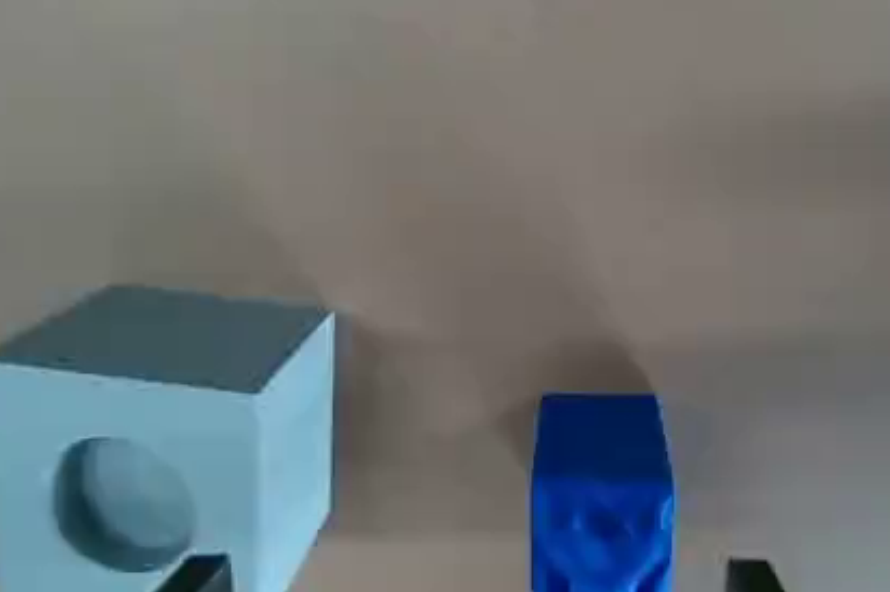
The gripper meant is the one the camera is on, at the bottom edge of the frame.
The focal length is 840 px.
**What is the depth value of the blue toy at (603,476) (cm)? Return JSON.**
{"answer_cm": 25.9}

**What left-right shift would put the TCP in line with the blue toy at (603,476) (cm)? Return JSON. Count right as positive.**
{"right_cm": 3.0}

